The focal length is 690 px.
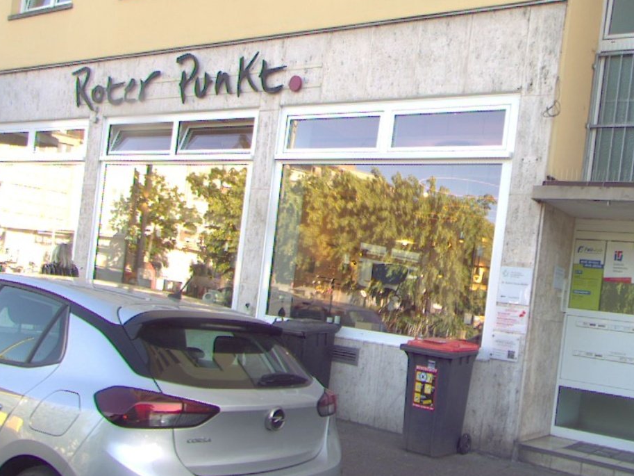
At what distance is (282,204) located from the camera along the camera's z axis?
8.86 m

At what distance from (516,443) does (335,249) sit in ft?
30.7

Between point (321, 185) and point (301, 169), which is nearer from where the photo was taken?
point (301, 169)

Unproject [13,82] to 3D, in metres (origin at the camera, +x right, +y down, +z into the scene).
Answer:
(-5.01, -2.46, 13.06)

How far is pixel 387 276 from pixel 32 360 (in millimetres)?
27692

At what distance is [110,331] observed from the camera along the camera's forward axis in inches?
134

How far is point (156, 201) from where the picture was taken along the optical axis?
1971 centimetres

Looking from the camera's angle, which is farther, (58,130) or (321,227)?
(321,227)

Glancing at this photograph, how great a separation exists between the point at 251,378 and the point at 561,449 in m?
4.34

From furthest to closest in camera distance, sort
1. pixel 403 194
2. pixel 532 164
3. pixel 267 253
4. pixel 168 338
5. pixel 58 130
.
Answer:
pixel 403 194, pixel 58 130, pixel 267 253, pixel 532 164, pixel 168 338

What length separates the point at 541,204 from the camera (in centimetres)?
641

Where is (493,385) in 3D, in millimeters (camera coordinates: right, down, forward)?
(1729, 1386, 6472)

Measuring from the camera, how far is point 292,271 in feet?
29.8

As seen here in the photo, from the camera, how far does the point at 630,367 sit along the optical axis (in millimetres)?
6469

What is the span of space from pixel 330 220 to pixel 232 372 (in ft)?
38.5

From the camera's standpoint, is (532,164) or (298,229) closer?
(532,164)

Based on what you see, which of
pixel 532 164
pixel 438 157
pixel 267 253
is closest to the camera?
pixel 532 164

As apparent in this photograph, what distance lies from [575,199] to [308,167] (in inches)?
145

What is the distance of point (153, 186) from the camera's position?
19.6m

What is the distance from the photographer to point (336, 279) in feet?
50.3

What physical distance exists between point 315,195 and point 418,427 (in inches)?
354

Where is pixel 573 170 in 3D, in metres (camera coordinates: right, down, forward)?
(2.66, -0.69, 6.89)

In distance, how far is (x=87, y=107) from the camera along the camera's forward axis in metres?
11.6
